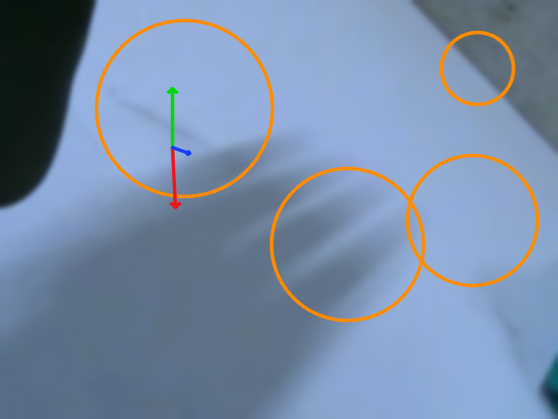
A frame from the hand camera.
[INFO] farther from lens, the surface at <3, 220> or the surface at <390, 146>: The surface at <390, 146>.
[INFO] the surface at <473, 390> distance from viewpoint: 10.0 in.
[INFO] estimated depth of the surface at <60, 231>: 7.3 in.
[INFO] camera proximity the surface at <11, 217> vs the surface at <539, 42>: The surface at <11, 217>.
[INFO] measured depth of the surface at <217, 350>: 7.5 in.
